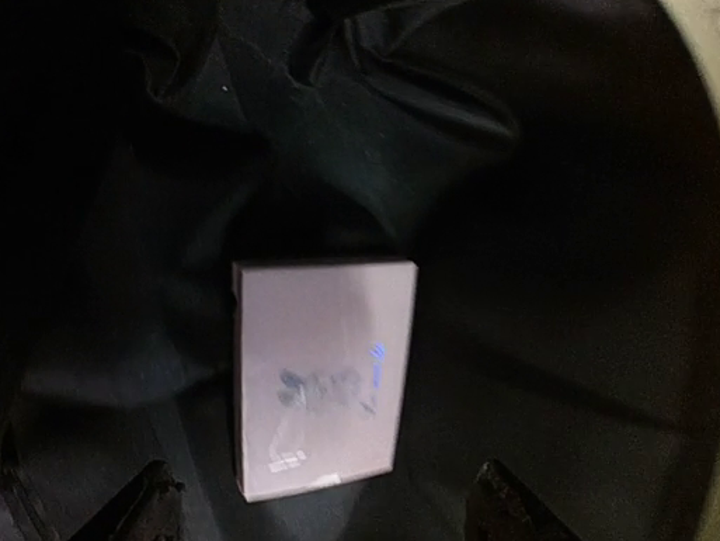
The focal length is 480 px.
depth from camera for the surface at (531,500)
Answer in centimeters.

7.8 centimeters

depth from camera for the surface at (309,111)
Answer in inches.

4.4 inches

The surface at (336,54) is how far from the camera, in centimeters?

10.4 centimeters

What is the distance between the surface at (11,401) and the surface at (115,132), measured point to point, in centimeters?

7.4 centimeters

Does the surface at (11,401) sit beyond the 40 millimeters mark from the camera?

Yes

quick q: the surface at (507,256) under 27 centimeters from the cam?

Yes

